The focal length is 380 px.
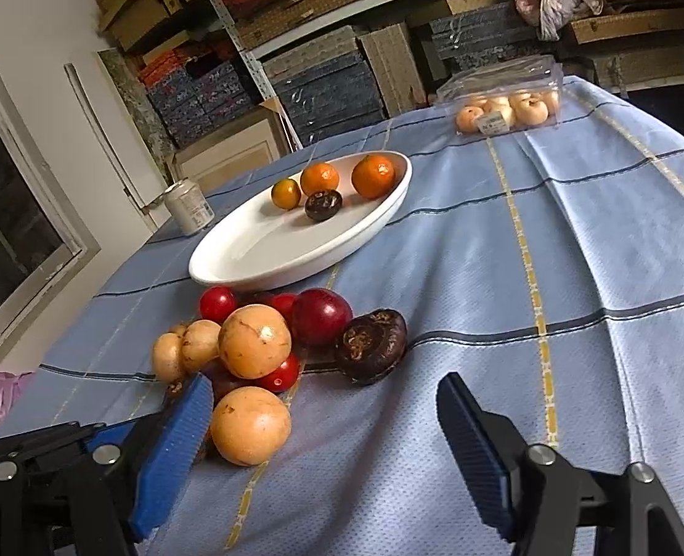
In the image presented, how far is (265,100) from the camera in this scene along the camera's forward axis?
136.3cm

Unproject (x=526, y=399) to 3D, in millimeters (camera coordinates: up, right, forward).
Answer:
(-58, 89, 160)

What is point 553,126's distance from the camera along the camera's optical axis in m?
0.387

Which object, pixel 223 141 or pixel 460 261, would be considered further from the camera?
pixel 223 141

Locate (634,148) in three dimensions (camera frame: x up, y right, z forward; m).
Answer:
(0.126, 0.288, 0.272)

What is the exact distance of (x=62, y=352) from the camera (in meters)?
0.439

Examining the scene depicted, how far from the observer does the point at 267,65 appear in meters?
1.347

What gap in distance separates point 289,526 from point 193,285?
34.2 centimetres

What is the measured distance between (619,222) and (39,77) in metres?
1.897

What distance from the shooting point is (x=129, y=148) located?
1483 mm

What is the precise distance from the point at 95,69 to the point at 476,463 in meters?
1.956

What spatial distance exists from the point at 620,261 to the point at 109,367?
1.588 feet

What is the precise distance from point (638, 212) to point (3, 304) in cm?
166.8

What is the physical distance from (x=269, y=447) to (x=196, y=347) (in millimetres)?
103

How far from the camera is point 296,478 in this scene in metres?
0.176

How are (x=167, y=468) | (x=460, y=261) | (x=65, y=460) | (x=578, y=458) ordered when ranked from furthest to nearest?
(x=460, y=261) > (x=65, y=460) > (x=578, y=458) > (x=167, y=468)

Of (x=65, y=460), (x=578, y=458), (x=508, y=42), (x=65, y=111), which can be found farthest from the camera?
(x=65, y=111)

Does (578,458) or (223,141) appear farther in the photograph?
(223,141)

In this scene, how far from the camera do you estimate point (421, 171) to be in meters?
0.422

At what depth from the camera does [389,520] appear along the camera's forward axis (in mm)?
136

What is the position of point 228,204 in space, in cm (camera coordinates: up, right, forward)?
(13.5, -20.8, 66.8)

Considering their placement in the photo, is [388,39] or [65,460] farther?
[388,39]

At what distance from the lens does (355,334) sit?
0.219 meters
